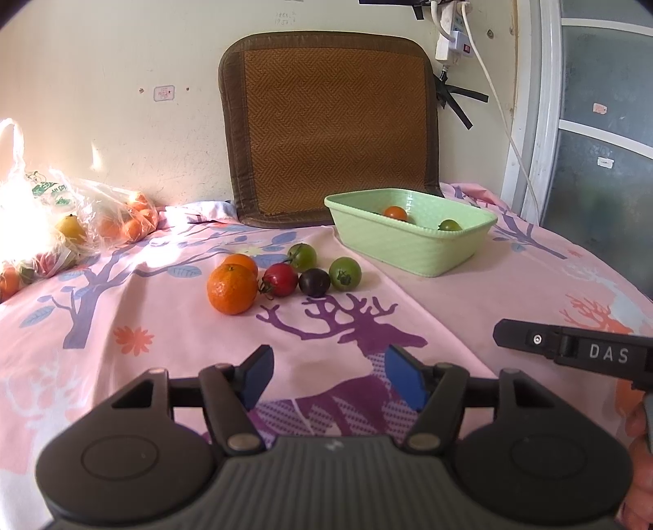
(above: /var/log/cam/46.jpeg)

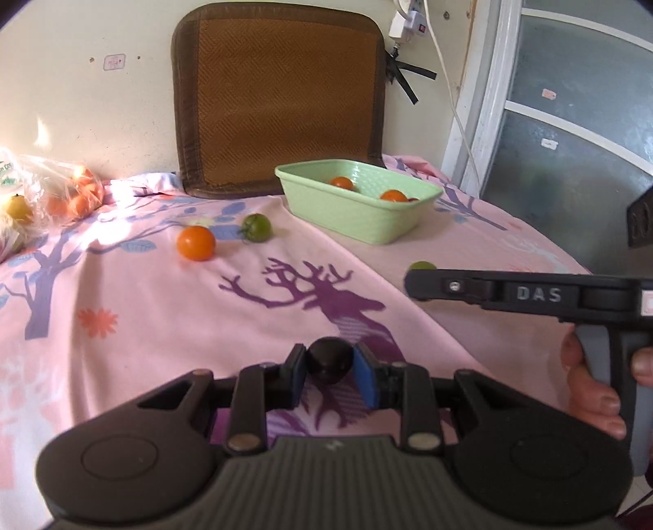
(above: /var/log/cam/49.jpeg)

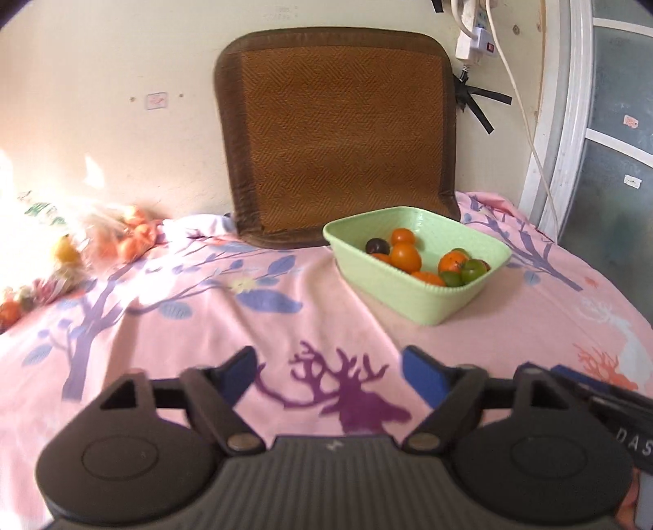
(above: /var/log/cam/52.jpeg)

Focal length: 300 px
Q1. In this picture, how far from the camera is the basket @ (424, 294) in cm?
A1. 23.6

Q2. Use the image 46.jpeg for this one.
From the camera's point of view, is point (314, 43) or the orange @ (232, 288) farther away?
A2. point (314, 43)

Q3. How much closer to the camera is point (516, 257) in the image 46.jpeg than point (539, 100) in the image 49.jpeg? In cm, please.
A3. 11.2

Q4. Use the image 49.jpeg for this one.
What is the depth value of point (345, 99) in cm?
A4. 47.4

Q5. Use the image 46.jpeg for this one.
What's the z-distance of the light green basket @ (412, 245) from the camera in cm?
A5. 27.0

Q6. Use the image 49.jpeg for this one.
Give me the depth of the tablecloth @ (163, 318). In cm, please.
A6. 17.6

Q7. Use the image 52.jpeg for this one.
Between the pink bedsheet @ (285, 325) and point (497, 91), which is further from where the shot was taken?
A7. point (497, 91)

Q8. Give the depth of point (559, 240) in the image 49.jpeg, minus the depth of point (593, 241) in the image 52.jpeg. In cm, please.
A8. 7.7

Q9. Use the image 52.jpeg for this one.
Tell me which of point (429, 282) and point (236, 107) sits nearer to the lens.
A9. point (429, 282)

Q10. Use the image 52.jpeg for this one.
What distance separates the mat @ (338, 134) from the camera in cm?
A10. 41.6

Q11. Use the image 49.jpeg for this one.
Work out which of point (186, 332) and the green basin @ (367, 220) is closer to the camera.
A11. point (186, 332)

